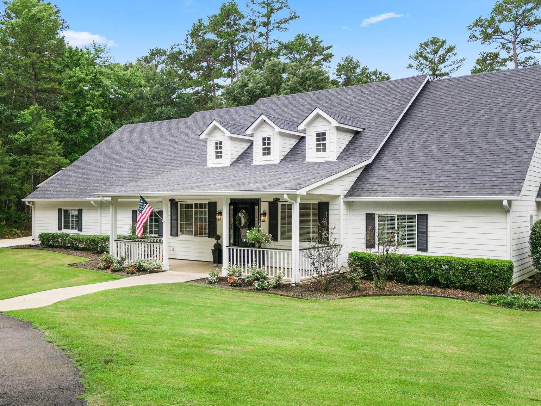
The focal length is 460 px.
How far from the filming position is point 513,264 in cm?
1234

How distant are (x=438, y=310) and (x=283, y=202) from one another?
24.5 feet

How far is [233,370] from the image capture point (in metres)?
5.76

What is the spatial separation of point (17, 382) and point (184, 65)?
43.5 m

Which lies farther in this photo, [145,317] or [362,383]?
[145,317]

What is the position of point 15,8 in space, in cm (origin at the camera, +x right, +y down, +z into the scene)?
(-1932, -1477, 3685)

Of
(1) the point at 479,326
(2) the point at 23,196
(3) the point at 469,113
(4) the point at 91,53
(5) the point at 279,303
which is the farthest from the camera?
(4) the point at 91,53

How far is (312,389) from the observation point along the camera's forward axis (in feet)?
16.9

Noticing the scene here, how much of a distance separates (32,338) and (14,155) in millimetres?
29477

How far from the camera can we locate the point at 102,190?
898 inches

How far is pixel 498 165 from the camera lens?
43.3ft

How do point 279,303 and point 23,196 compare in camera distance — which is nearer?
point 279,303

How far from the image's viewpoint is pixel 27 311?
31.7 feet

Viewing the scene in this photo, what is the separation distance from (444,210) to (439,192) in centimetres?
69

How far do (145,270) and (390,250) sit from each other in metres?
8.59

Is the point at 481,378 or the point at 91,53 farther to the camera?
the point at 91,53

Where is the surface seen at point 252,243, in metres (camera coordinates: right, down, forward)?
(-0.62, 1.42, 16.31)

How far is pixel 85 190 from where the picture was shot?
77.4ft

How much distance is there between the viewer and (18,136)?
31.7 meters

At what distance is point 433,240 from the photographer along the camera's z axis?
1368 cm

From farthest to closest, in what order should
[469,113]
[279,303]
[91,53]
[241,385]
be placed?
[91,53], [469,113], [279,303], [241,385]

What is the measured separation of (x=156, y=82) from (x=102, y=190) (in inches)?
820

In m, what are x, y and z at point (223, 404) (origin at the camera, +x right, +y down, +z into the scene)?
(-0.47, 2.03, 4.73)
